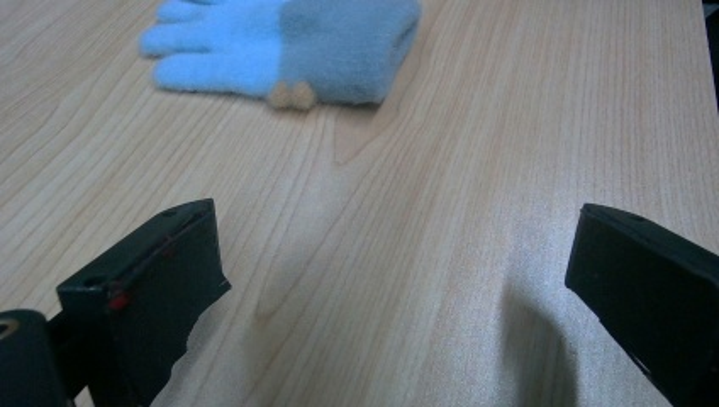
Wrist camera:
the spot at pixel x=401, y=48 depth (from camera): 0.149 m
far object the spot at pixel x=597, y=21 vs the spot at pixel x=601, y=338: the spot at pixel x=597, y=21
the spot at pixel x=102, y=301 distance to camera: 0.055 m
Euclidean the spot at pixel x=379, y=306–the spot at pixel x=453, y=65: 0.109 m
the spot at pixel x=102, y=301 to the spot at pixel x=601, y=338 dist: 0.113 m
